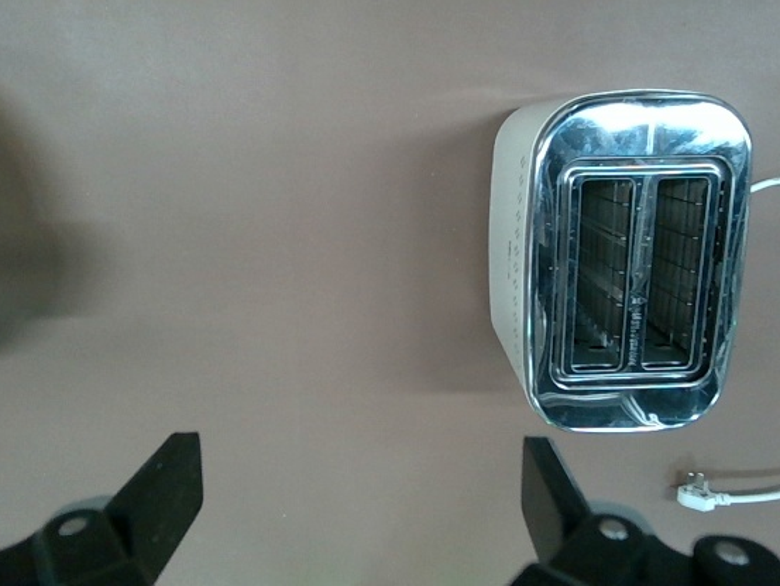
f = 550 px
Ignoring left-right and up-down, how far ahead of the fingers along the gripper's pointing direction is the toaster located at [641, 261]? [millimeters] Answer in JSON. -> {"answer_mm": 217}
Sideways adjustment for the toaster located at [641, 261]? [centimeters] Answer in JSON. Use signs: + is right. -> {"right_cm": 17.8}
